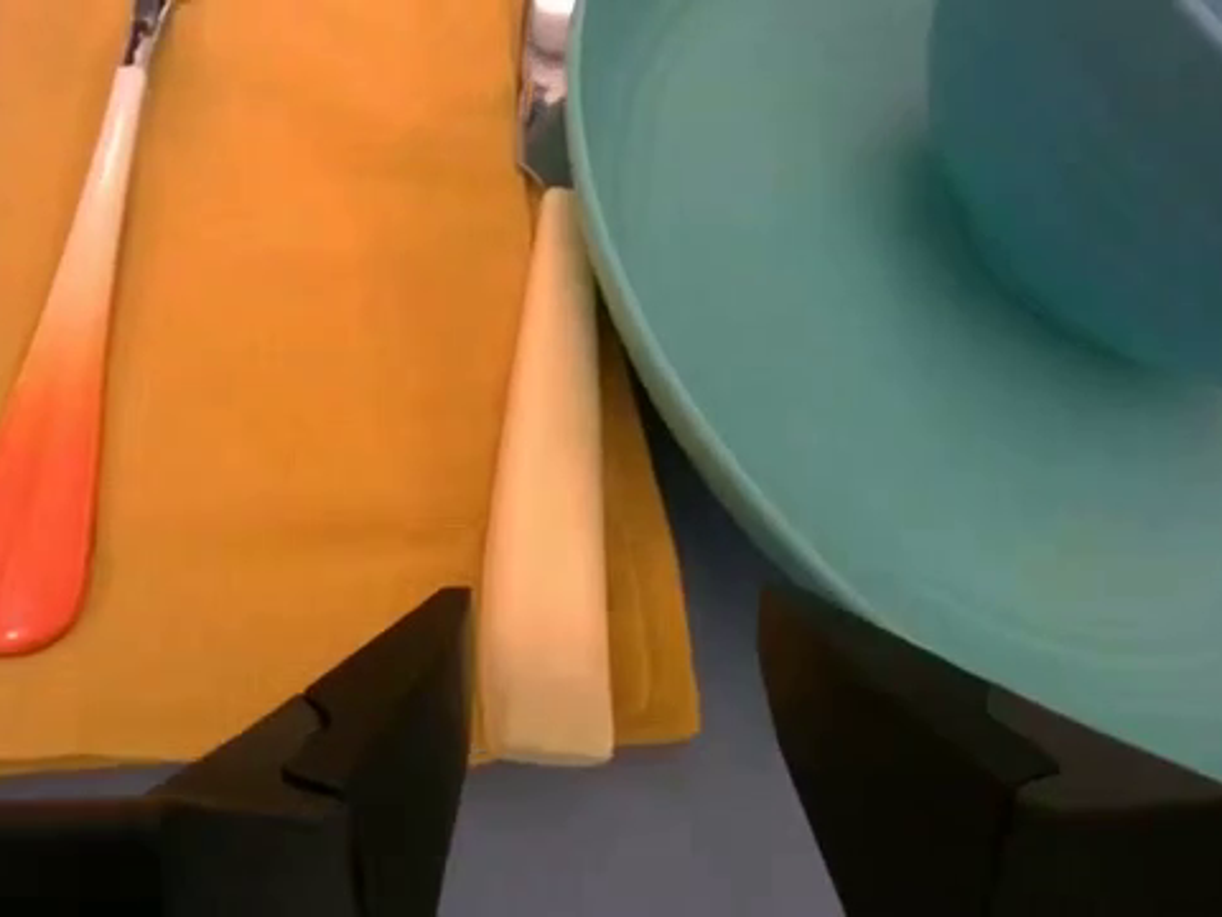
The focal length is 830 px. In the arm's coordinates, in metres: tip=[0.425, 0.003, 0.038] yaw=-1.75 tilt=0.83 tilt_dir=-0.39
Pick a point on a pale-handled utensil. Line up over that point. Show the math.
Pale-handled utensil: at (548, 497)
Where the gripper would land: (589, 629)
Offset right in the image ~ -0.006 m
Offset up in the image ~ 0.020 m
Image right, in the arm's axes = (cos(yaw), sin(yaw)) = (cos(-1.75), sin(-1.75)) = (-0.178, -0.984)
Image up, in the arm's axes = (-sin(yaw), cos(yaw)) = (0.984, -0.178)
Move = offset right * image right + offset up * image up = -0.006 * (-0.178, -0.984) + 0.020 * (0.984, -0.178) = (0.021, 0.002) m
Target = tip + move = (0.425, 0.003) + (0.021, 0.002) = (0.446, 0.005) m
Distance to move = sqrt(0.021**2 + 0.002**2) = 0.021 m
Lined up already (within 0.02 m)? 0.021 >= 0.02, so no
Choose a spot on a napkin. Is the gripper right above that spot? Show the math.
Napkin: at (299, 357)
Where the gripper would land: (589, 629)
Offset right in the image ~ -0.047 m
Offset up in the image ~ 0.052 m
Image right, in the arm's axes = (cos(yaw), sin(yaw)) = (cos(-1.75), sin(-1.75)) = (-0.178, -0.984)
Image up, in the arm's axes = (-sin(yaw), cos(yaw)) = (0.984, -0.178)
Move = offset right * image right + offset up * image up = -0.047 * (-0.178, -0.984) + 0.052 * (0.984, -0.178) = (0.060, 0.037) m
Target = tip + move = (0.425, 0.003) + (0.060, 0.037) = (0.485, 0.040) m
Distance to move = sqrt(0.060**2 + 0.037**2) = 0.070 m
Lined up (within 0.02 m)? 0.070 >= 0.02, so no
